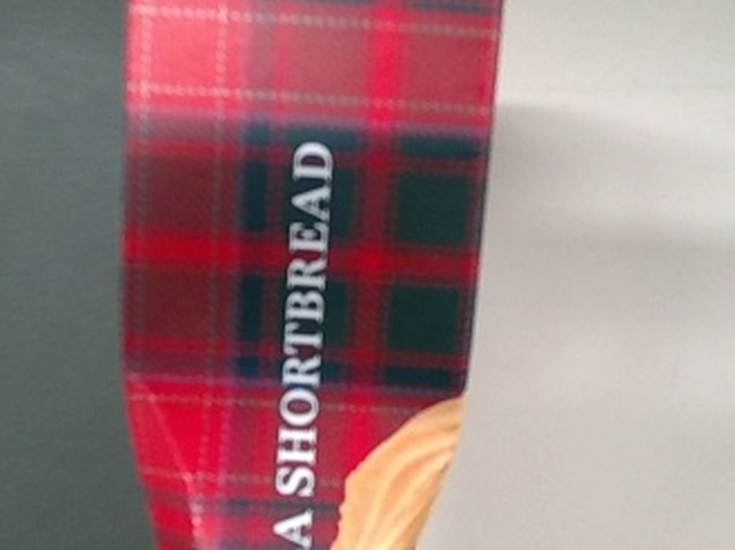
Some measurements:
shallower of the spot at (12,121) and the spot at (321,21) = The spot at (321,21)
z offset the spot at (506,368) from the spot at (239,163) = 191 mm
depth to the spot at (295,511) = 99 mm
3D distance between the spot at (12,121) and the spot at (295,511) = 210 mm
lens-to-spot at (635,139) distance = 274 mm
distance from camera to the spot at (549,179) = 275 mm
